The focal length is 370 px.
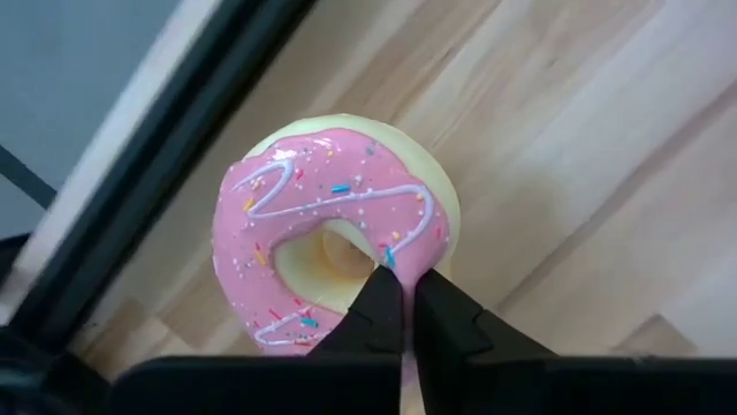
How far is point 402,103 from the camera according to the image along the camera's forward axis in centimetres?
14.2

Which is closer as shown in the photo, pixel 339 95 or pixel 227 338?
pixel 339 95

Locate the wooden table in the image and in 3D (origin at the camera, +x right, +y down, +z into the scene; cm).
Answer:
(599,137), at (8.5, -2.7, 13.7)

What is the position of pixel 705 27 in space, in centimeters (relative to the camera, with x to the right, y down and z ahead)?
(11.4, -6.3, 12.7)

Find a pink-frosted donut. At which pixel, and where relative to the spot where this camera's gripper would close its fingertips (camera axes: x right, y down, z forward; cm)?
(328,225), offset (-2.1, -1.5, -1.3)

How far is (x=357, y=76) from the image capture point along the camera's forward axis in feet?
0.462

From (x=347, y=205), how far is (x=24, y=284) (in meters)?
0.158

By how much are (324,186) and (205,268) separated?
9.8 centimetres

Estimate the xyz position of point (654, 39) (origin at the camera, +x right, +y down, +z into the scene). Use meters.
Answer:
(0.099, -0.060, 0.129)

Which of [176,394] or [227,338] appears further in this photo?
[227,338]

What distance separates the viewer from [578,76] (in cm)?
13.4

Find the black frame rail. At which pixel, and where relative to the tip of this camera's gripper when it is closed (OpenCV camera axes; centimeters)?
[173, 150], offset (-8.2, -4.1, 2.4)

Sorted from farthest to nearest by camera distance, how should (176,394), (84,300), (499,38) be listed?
(84,300)
(499,38)
(176,394)

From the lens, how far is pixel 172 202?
0.159m

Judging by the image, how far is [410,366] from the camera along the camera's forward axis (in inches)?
3.66

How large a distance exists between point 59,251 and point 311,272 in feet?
0.384

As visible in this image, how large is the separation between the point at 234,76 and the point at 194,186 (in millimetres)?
53

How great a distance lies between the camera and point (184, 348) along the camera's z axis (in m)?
0.175

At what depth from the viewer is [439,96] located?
14.0cm

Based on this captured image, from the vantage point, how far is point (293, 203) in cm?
9.6
